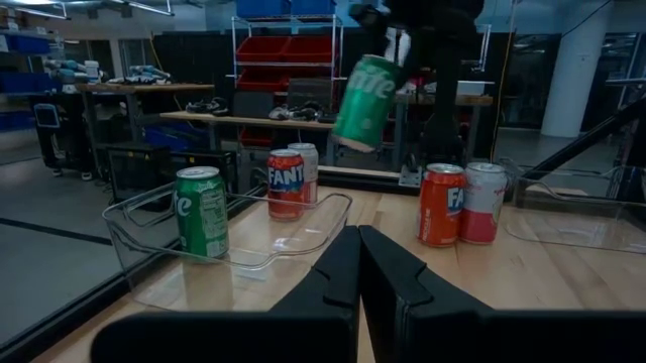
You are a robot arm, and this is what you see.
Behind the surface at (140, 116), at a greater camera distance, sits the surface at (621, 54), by 2.7 ft.
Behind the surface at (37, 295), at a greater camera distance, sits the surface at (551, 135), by 9.9 ft.
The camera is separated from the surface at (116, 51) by 15.8 ft.
